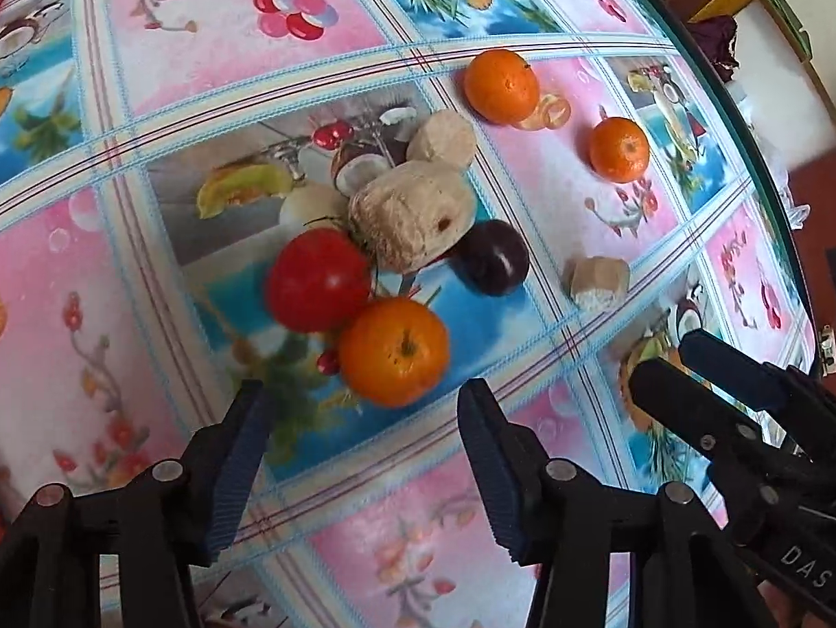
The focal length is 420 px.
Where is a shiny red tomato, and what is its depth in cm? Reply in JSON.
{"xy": [317, 280], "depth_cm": 12.5}
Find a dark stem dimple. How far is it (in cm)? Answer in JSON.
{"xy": [410, 349], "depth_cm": 12.3}
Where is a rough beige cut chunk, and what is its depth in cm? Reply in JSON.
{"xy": [412, 215], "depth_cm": 12.7}
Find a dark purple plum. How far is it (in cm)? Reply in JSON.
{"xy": [493, 254], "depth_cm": 14.7}
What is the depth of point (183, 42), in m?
0.16
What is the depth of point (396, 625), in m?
0.12
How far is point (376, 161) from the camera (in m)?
0.17
